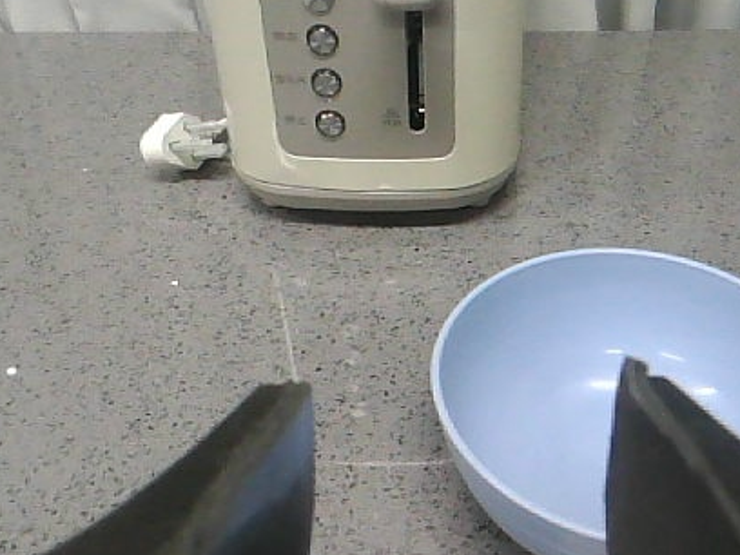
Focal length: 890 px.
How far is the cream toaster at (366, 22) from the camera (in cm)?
39.9
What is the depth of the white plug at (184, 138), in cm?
49.4
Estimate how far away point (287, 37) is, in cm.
39.0
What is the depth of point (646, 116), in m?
0.554
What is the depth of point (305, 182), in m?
0.434
